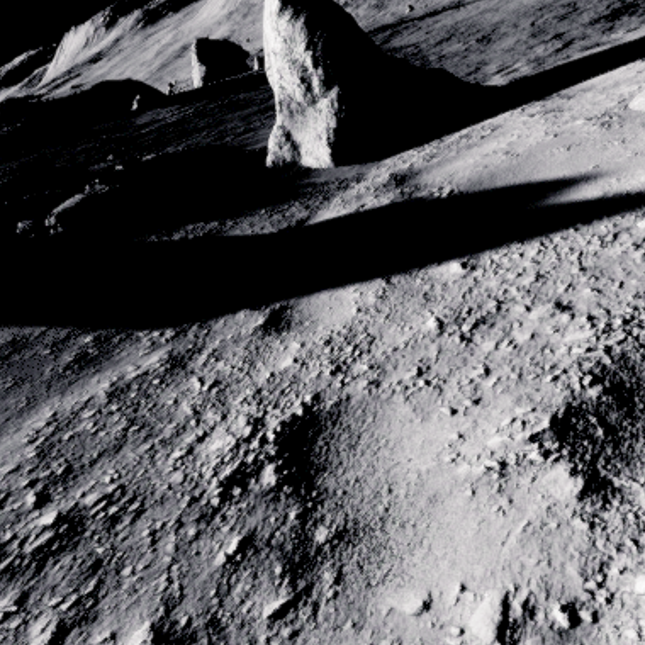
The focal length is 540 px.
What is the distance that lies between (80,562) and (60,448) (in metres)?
0.94

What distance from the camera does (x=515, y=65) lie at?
42.1 feet

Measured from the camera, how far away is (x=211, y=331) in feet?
11.6

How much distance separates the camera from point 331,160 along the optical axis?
7.68 m

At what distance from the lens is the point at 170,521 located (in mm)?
1895

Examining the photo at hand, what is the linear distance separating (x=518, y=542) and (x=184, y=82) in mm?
91302

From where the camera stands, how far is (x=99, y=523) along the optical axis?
197 cm

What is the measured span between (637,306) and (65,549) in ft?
7.63

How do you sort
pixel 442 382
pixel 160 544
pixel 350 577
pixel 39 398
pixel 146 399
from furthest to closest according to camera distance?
pixel 39 398 > pixel 146 399 > pixel 442 382 > pixel 160 544 > pixel 350 577

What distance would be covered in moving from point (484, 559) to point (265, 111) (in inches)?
613

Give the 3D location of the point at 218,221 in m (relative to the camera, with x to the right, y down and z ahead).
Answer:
(-1.21, -1.12, 6.40)

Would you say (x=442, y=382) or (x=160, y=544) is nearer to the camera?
(x=160, y=544)

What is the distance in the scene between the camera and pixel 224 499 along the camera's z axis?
1.93 meters

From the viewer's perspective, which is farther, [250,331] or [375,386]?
[250,331]

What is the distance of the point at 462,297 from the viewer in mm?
2698

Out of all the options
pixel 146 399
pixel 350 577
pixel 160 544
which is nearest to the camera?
pixel 350 577

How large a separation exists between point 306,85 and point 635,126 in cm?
471

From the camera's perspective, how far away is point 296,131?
809 centimetres

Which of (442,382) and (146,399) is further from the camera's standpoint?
(146,399)

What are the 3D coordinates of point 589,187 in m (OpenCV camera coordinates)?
(1.52, -0.74, 3.35)

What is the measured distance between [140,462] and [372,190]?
13.1 feet

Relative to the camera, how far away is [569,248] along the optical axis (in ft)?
9.05

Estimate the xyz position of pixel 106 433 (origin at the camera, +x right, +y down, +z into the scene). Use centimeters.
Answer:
(-109, 57, 263)
